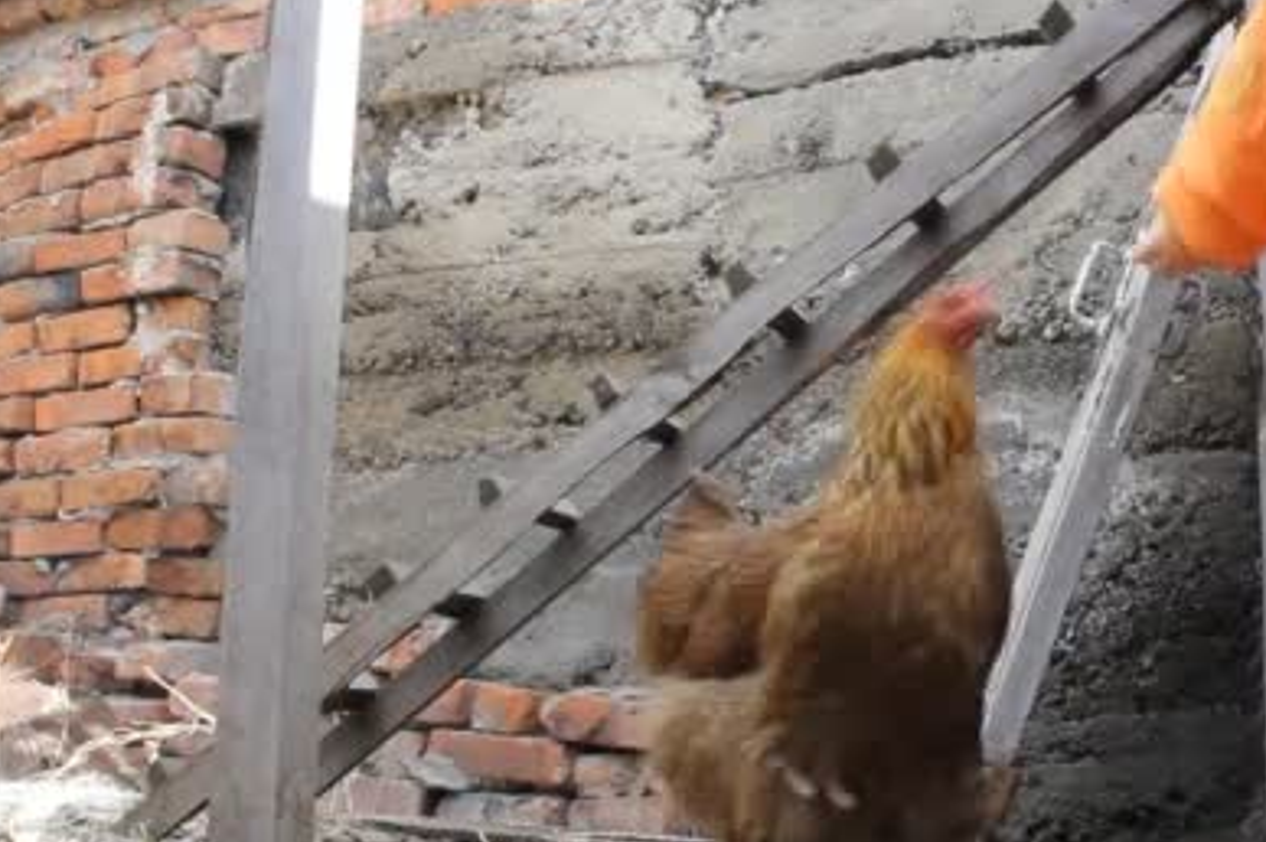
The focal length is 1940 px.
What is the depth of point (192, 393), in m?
4.922
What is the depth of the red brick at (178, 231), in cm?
499.2
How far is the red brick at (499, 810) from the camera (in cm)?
433.2
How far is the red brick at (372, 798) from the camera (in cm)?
437.9
